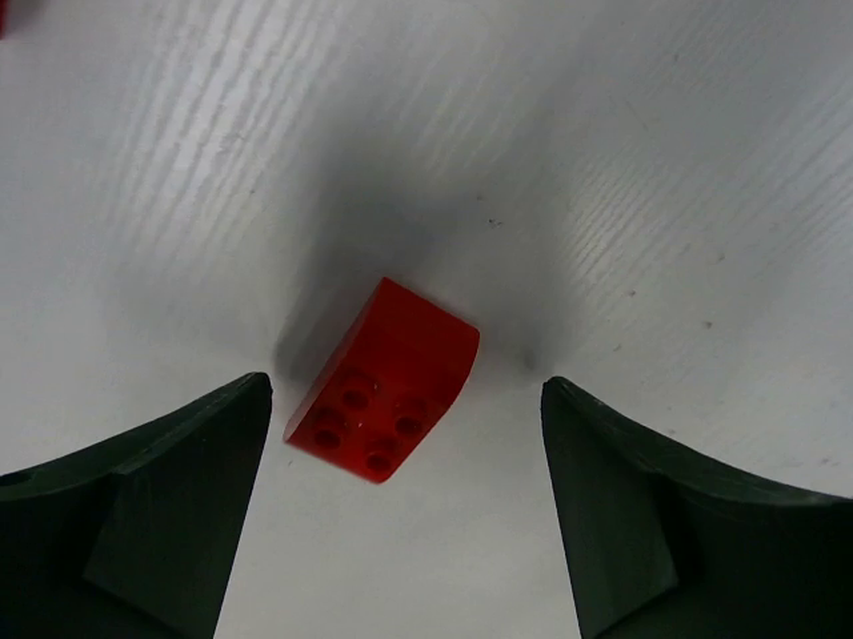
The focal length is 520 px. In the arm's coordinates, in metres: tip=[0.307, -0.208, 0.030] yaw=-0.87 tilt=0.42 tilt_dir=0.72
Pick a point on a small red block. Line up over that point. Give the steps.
Small red block: pixel (401, 365)
Where the gripper would land: (401, 386)
Offset right in the image ≈ 0.000 m
Offset up in the image ≈ 0.011 m
Image right, in the arm's axes = (cos(yaw), sin(yaw)) = (cos(-0.87), sin(-0.87)) = (0.645, -0.764)
Image up, in the arm's axes = (-sin(yaw), cos(yaw)) = (0.764, 0.645)
Move = offset right × image right + offset up × image up = 0.000 × (0.645, -0.764) + 0.011 × (0.764, 0.645) = (0.008, 0.007) m
Goal = tip + move = (0.307, -0.208) + (0.008, 0.007) = (0.315, -0.201) m
Length of the move = √(0.008² + 0.007²) = 0.011 m
Already lined up (within 0.02 m)? 0.011 < 0.02, so yes
